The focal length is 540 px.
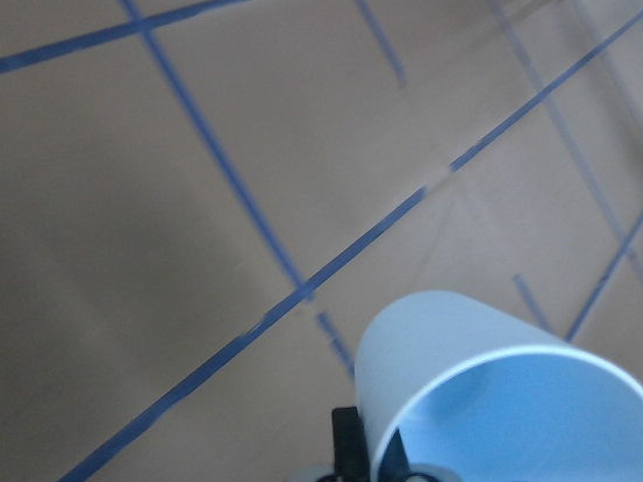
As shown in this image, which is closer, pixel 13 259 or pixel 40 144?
pixel 13 259

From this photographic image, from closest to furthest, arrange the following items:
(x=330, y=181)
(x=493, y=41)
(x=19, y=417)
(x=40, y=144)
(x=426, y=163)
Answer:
(x=19, y=417), (x=40, y=144), (x=330, y=181), (x=426, y=163), (x=493, y=41)

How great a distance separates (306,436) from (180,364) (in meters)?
0.11

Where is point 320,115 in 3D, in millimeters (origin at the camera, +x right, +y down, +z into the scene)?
(-1, -115, 496)

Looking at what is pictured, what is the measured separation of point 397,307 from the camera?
0.20 metres

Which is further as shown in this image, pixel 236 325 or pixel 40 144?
pixel 236 325

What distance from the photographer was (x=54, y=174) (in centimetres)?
34.8

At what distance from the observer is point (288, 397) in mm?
397

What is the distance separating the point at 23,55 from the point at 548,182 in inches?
23.19

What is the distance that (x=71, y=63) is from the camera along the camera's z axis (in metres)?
0.38

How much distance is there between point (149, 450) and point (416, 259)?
291 mm

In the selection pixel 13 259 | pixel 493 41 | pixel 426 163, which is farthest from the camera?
pixel 493 41

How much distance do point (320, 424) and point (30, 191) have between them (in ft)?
0.84

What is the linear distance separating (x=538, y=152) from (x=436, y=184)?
0.704 ft

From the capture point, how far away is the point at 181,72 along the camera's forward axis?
42.5 centimetres

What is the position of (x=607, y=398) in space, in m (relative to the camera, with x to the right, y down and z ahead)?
(0.077, 0.043, 0.145)

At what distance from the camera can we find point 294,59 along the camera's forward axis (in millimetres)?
497

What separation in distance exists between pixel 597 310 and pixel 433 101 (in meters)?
0.33

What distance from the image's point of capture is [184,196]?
39.6cm

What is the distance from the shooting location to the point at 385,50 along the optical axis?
0.58 metres

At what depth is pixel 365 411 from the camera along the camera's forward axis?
149 millimetres

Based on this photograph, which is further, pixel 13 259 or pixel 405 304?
pixel 13 259

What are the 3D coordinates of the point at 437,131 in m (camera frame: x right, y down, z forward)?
(0.126, -0.119, 0.589)
